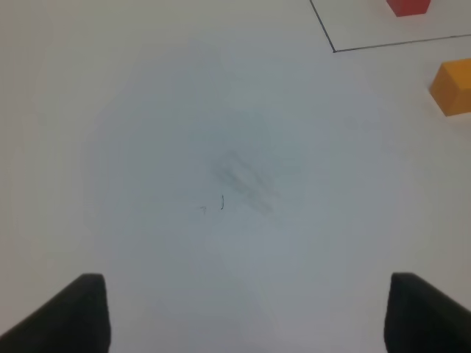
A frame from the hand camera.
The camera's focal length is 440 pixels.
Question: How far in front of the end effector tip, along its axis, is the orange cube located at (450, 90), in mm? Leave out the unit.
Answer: 345

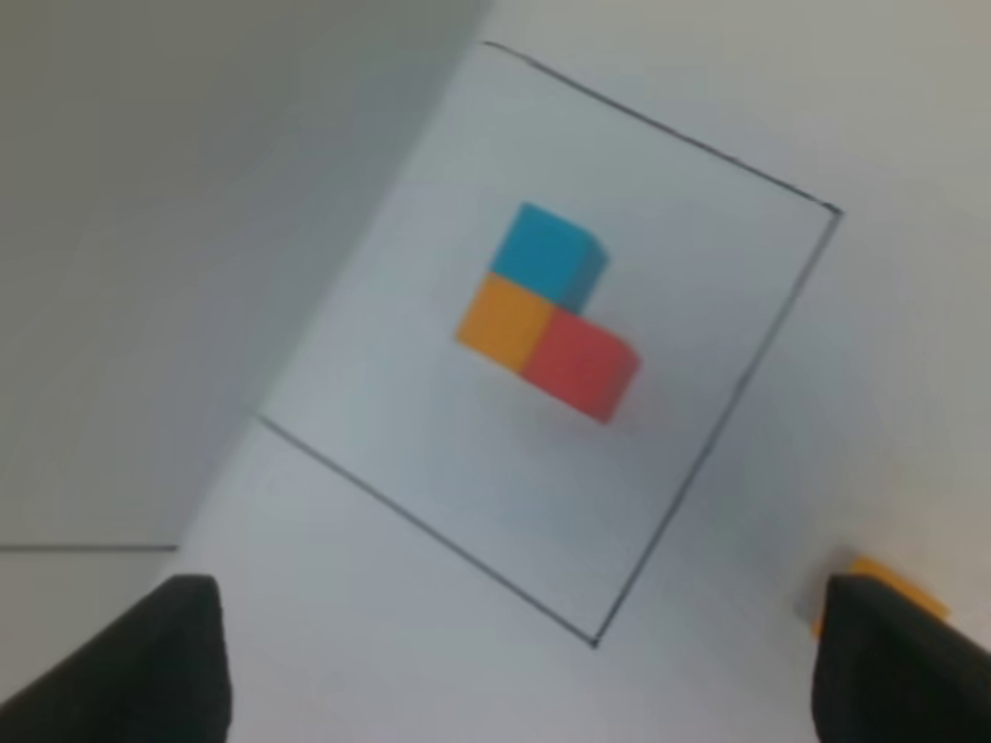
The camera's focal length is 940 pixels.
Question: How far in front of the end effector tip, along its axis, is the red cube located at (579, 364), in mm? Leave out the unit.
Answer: 314

